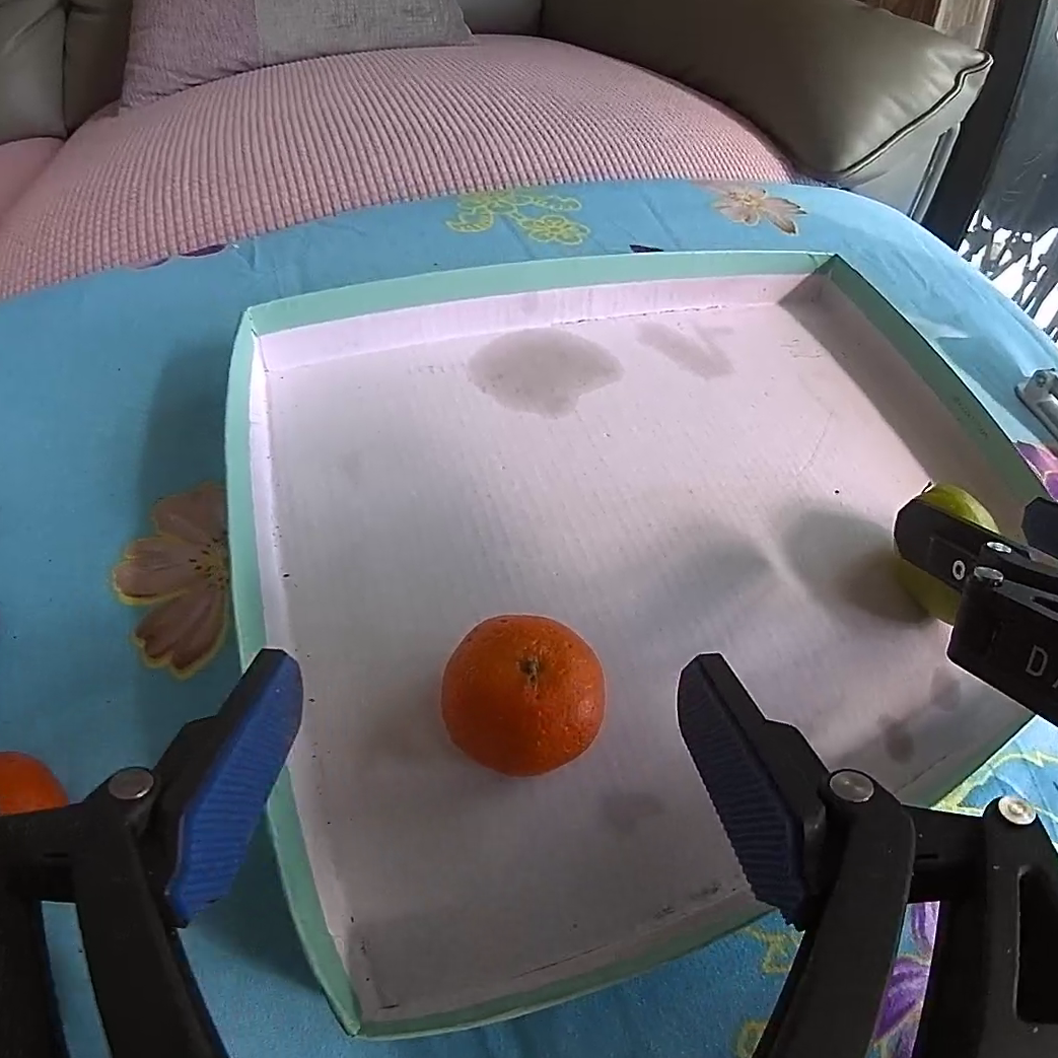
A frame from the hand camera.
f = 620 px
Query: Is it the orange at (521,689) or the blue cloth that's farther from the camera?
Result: blue cloth
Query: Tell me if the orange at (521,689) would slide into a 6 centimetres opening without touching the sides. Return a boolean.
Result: true
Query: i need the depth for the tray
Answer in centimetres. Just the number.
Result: 21.6
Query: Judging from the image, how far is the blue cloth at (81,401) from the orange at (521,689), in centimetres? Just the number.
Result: 22.2
